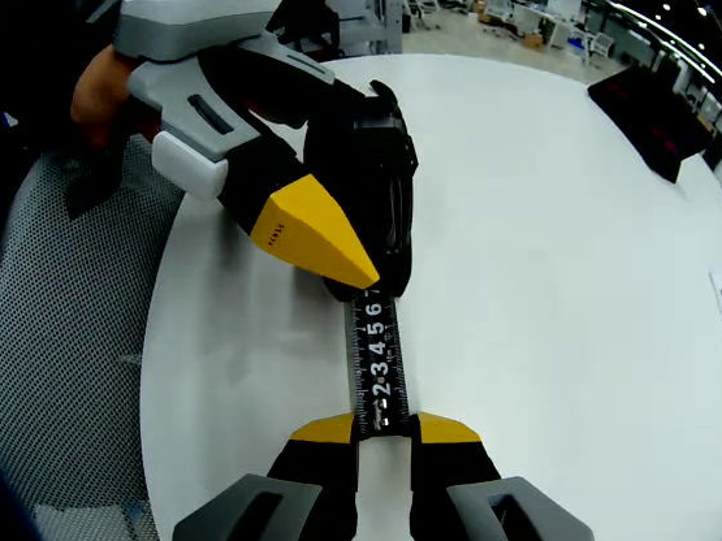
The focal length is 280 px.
Which is nearest the camera out of pixel (281, 380) and pixel (506, 420)? Answer in a sentence. Answer: Depth-wise, of pixel (281, 380) and pixel (506, 420), the nearer is pixel (506, 420).
Distance from pixel (302, 415) to pixel (506, 420), in millimeters? Answer in a sentence. Answer: The distance separating pixel (506, 420) and pixel (302, 415) is roughly 108 millimetres.
Is it pixel (272, 337) or pixel (403, 472) that's farther from the camera? Answer in a sentence. Answer: Of pixel (272, 337) and pixel (403, 472), the one sitting further away is pixel (272, 337).
Is pixel (510, 310) nearer than 80 millimetres to the camera or not? Answer: no
What is the depth value of pixel (302, 415), in millimeters? Answer in a sentence. Answer: The z-distance from the camera to pixel (302, 415) is 130 millimetres.
